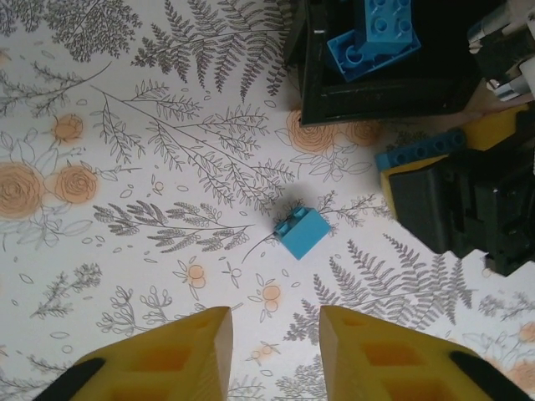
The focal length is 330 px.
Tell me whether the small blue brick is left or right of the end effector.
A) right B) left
A) right
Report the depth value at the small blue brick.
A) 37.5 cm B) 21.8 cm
B) 21.8 cm
